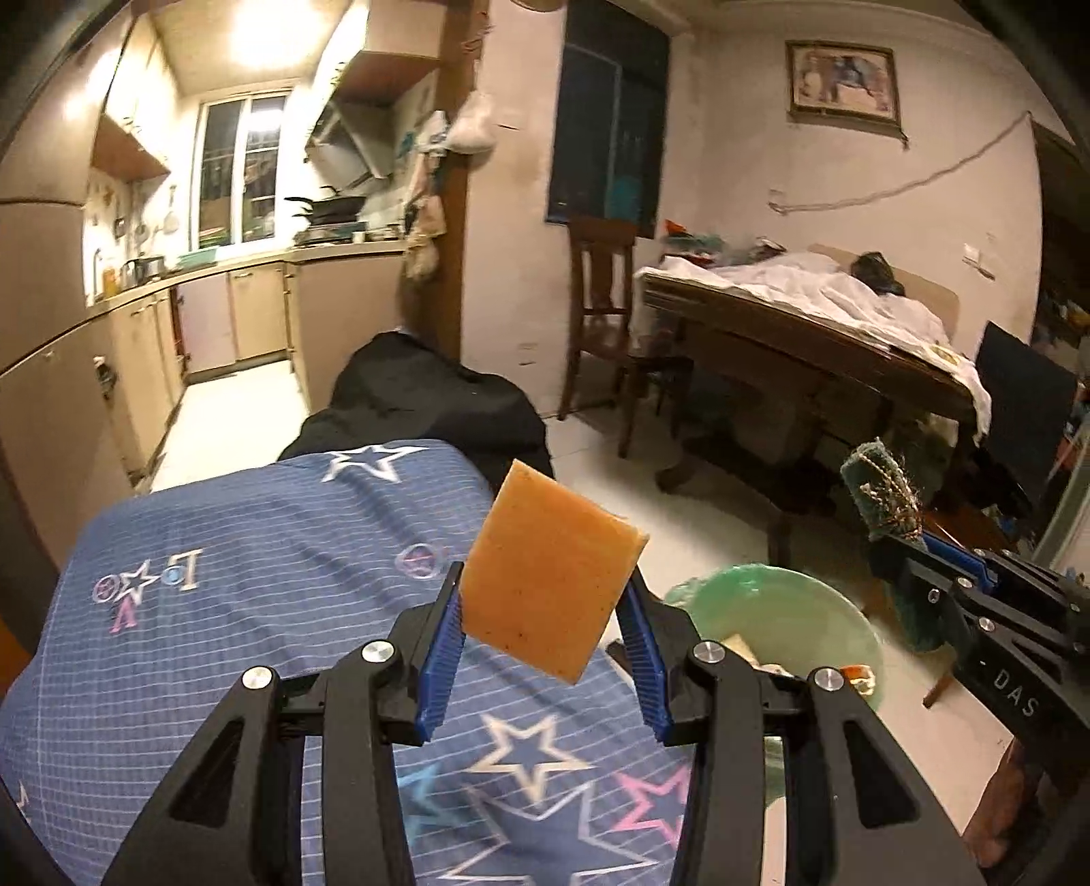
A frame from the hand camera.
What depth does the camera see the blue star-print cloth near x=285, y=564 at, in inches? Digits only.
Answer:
12.8
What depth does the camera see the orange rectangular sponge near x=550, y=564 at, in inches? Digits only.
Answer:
3.8
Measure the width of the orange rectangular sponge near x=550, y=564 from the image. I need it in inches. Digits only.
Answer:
1.5
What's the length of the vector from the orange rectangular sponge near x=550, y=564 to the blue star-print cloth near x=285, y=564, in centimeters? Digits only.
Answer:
33.9
